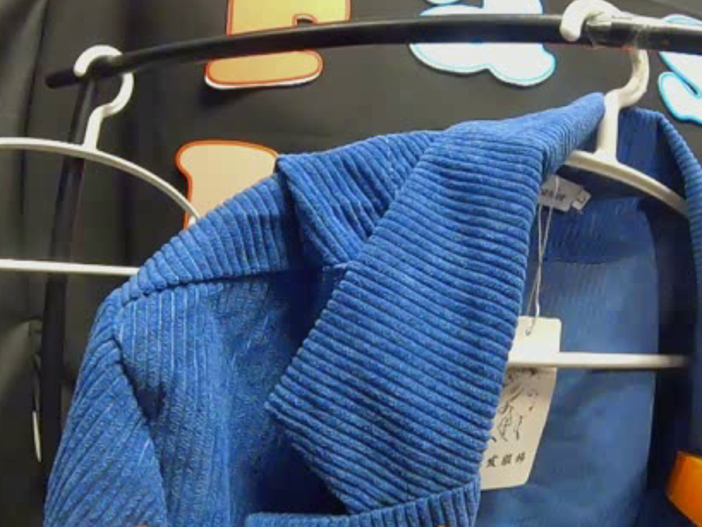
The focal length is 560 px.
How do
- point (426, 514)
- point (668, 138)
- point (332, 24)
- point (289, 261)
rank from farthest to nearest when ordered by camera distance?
point (332, 24) > point (668, 138) > point (289, 261) > point (426, 514)

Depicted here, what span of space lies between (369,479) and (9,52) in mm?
937

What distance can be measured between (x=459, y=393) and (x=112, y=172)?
2.635 ft

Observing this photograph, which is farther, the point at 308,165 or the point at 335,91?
the point at 335,91

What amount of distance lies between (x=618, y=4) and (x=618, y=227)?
77.5 cm

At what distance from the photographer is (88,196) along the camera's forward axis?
0.788 m

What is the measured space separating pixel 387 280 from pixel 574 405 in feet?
0.493

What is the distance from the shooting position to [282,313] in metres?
0.177

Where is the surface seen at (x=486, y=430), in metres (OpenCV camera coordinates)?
(0.040, 0.054, 0.149)

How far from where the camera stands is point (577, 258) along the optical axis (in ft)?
0.794

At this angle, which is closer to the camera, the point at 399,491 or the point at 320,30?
the point at 399,491

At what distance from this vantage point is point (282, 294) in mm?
177

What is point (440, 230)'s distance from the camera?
171mm

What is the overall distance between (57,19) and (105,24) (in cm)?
10.4

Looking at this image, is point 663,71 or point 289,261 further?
point 663,71

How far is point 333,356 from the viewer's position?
0.533 ft

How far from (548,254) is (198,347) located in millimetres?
160

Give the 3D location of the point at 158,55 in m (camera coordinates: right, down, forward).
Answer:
(-0.131, -0.167, 0.343)

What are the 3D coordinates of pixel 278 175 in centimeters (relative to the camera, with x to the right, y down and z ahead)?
(-2.4, -3.3, 18.1)

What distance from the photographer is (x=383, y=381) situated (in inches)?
6.17

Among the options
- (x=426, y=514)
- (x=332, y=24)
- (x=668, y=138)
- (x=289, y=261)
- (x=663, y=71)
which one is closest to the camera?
(x=426, y=514)

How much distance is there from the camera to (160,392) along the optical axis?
0.143 m

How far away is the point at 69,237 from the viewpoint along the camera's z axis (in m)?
0.370
